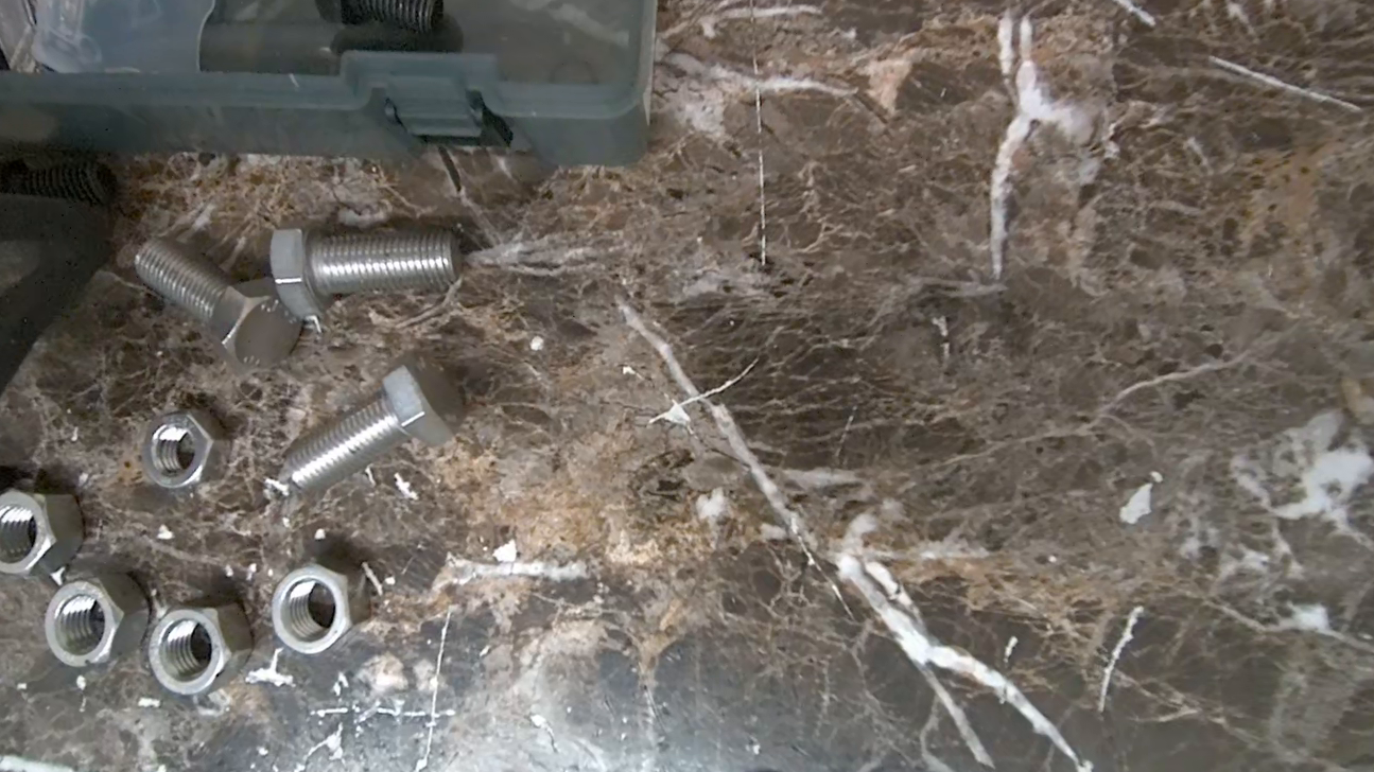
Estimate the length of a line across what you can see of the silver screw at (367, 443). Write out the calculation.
True size ≈ 5.5 cm
Opposite edges: (303, 492), (451, 381)
Apparent size = sqrt((451 - 303)^2 + (492 - 381)^2) = 185 px
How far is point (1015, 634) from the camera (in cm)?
19.4
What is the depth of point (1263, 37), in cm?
19.7
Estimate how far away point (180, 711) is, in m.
0.220
